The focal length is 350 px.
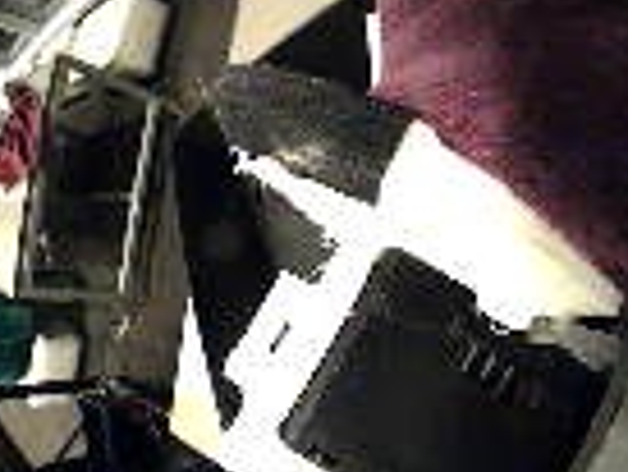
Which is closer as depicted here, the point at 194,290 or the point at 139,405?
the point at 194,290

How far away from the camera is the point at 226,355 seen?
0.29 metres

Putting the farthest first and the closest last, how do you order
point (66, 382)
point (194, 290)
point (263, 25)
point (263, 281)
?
point (66, 382), point (263, 25), point (263, 281), point (194, 290)

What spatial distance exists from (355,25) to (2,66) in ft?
17.05

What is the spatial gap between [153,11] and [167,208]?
1.12 meters

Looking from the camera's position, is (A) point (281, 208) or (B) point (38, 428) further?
(B) point (38, 428)

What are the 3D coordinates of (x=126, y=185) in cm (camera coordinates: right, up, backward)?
(-97.8, 29.8, -165.6)

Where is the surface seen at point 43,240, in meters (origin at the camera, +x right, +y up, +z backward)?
(-2.005, 0.028, -2.077)

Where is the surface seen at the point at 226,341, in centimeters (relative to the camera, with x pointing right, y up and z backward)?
(-7.8, -9.8, -30.2)

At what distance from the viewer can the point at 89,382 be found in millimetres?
1055

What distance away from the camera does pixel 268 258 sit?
0.41 m

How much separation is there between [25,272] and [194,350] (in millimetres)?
977

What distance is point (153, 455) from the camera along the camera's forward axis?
1077mm

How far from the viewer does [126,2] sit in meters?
1.44

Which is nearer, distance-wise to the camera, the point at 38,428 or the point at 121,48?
the point at 121,48

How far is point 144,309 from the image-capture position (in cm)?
143.8

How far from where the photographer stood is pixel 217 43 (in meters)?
1.49

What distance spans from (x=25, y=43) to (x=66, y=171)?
224.4 centimetres

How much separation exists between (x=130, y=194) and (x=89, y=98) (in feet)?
4.19

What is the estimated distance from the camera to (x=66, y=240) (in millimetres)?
1910

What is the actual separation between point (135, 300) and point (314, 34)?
1537 mm

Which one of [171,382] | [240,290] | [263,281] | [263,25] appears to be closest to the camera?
[240,290]

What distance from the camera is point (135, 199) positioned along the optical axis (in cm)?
139.7
